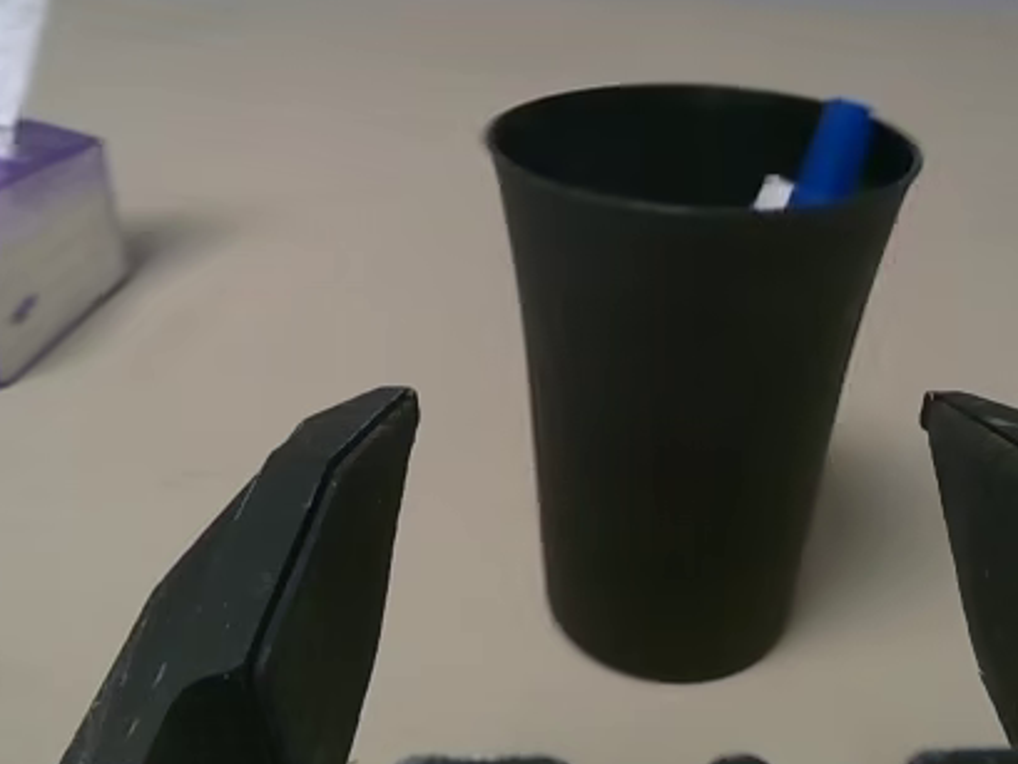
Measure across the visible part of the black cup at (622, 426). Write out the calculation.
True size ≈ 12.8 cm
Edge pixels: (563, 627), (722, 87)
Size in the image = √((722 - 563)² + (627 - 87)²) = 563 px
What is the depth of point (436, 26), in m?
0.877
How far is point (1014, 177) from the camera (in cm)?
53.0
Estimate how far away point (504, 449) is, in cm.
29.6
